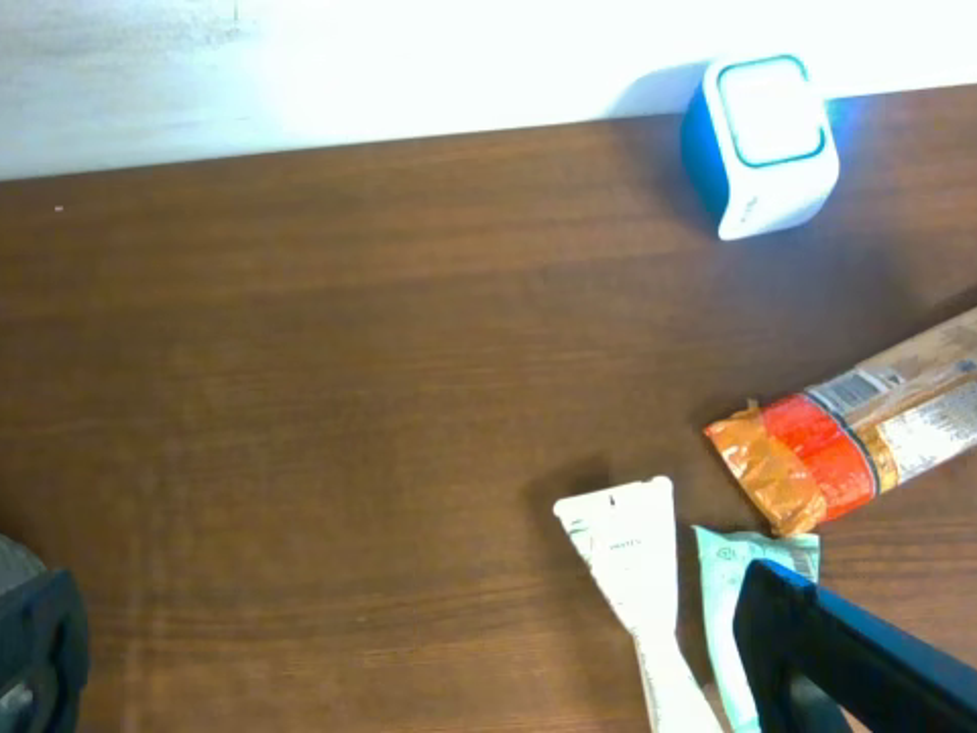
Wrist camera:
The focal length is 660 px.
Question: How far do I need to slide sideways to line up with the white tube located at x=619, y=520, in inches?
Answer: Close to 5 inches right.

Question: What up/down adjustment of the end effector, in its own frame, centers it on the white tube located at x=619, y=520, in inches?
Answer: It's 8 inches down.

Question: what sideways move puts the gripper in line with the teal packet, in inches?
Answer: 8 inches right.

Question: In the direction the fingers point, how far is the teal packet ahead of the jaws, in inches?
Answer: 10 inches along the approach axis.

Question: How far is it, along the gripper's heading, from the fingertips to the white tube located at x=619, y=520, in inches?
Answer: Still 11 inches.

